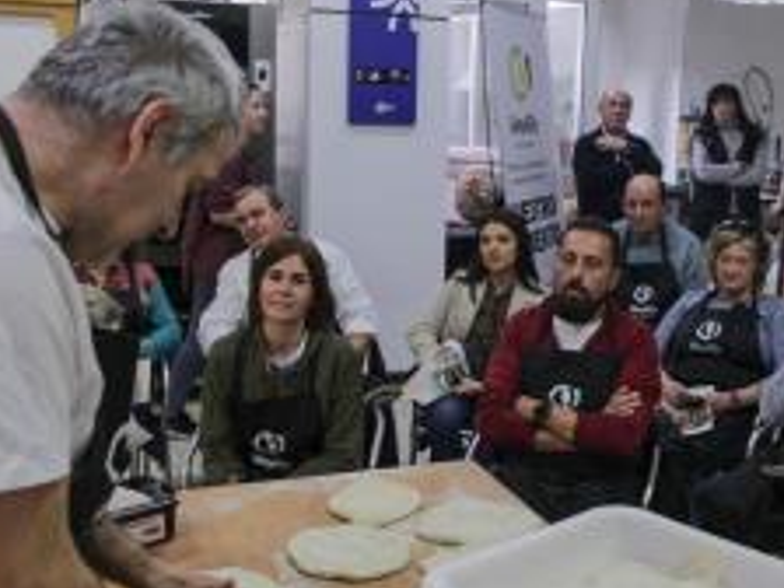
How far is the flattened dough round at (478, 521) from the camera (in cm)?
182.0
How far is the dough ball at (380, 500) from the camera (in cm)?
190.0
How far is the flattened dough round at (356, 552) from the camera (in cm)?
166.6
